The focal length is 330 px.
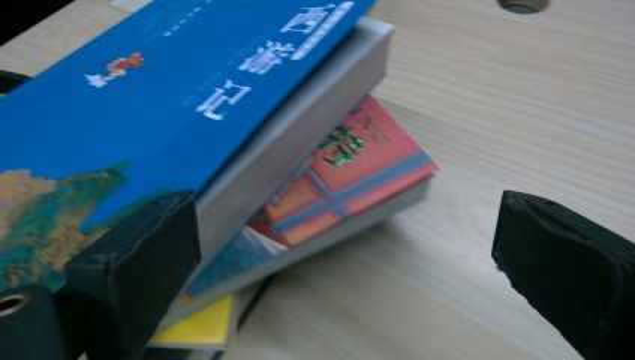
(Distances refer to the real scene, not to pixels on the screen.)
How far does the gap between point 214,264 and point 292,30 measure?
0.404 ft

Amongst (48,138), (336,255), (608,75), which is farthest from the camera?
(608,75)

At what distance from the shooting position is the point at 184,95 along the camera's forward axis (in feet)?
0.529

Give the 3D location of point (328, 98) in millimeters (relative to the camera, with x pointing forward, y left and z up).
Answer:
(158, -6, 39)

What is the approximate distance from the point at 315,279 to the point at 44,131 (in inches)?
6.85

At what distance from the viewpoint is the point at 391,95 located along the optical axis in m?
0.287

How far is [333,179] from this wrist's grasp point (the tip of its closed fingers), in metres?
0.052

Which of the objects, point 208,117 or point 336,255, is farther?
point 336,255

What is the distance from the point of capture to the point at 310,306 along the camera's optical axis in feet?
0.660

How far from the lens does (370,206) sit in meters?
0.155

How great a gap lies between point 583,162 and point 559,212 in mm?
209

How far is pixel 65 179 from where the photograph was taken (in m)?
0.148

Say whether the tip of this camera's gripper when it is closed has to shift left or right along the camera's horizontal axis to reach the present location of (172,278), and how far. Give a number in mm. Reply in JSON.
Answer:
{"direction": "left", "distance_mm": 43}

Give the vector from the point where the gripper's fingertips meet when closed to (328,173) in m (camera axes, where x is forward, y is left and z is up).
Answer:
(0.054, 0.003, 0.010)

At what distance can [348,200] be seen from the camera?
15.6 centimetres

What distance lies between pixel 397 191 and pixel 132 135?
12.9cm

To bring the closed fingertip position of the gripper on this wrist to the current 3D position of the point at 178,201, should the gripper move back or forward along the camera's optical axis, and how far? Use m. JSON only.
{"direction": "back", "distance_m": 0.034}

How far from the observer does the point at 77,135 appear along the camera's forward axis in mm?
164

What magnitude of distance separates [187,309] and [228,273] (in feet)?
0.085

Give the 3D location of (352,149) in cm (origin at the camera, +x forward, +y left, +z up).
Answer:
(17.2, -1.9, 1.6)

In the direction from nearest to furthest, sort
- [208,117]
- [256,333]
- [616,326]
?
[616,326]
[208,117]
[256,333]

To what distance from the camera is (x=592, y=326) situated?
6.2 cm

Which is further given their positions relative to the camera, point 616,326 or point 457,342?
point 457,342

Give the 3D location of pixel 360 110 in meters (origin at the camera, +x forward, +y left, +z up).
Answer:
(0.186, -0.025, 0.040)

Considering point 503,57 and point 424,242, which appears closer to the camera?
point 424,242

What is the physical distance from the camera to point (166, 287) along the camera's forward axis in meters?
0.074

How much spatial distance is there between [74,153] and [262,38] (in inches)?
4.32
